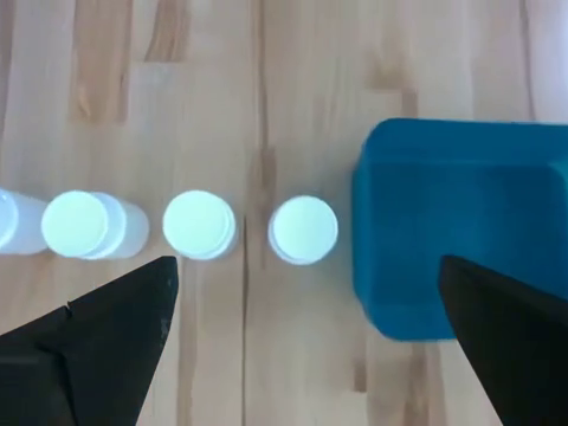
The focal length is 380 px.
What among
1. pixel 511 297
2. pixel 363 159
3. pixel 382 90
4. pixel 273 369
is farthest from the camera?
pixel 382 90

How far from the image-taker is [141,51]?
11.49 inches

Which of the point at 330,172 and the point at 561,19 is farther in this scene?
the point at 561,19

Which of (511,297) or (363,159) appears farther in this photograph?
(363,159)

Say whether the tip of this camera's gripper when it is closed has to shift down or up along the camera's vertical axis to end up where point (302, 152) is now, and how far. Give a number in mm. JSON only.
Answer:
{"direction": "up", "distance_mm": 64}

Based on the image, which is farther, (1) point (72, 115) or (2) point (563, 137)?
(1) point (72, 115)

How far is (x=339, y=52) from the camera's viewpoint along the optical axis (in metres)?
0.30

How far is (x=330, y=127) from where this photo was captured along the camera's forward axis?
29.5cm

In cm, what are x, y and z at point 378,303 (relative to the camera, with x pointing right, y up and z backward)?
(6.9, -6.6, -28.2)

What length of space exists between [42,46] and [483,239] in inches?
14.39

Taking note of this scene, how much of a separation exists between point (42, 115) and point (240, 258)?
18.2 cm

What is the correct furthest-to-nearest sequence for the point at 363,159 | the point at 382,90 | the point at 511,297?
the point at 382,90, the point at 363,159, the point at 511,297

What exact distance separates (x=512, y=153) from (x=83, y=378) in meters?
0.30

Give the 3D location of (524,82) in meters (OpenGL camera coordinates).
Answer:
(0.195, 0.106, -0.309)

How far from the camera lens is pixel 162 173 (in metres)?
0.28

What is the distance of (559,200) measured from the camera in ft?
0.98

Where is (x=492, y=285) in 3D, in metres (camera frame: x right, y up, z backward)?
(0.046, -0.016, -0.084)

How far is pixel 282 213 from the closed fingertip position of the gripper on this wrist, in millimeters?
106

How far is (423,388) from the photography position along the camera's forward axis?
278mm

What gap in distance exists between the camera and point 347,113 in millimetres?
297

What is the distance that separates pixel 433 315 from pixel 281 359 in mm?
115

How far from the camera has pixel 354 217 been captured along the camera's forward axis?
27.7 cm

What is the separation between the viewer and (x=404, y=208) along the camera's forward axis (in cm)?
29.0

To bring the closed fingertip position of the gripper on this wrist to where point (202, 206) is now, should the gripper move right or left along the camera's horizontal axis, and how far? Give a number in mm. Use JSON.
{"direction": "left", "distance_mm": 55}

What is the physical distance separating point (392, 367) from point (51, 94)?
1.056 feet

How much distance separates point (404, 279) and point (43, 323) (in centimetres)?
25.6

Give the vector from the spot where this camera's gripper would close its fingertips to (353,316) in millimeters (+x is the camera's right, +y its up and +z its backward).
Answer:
(40, -58, -172)
